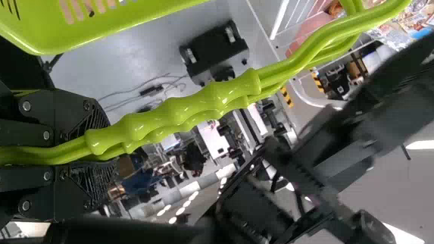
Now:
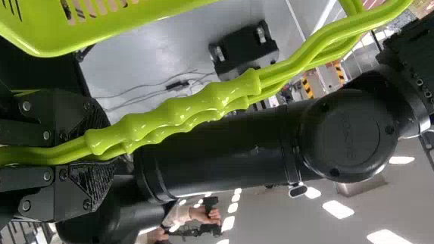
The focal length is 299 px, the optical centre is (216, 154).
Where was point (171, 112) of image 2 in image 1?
moved
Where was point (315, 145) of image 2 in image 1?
moved
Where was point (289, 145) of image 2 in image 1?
moved
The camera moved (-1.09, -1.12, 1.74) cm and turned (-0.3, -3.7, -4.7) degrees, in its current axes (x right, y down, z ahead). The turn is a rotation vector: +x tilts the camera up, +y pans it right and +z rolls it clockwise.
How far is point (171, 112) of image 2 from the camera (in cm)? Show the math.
Same point in image 1: it moved, so can't triangulate
Estimated depth ≈ 15.2 cm
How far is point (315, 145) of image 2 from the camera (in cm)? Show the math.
Same point in image 1: it moved, so can't triangulate
Estimated depth ≈ 23.5 cm
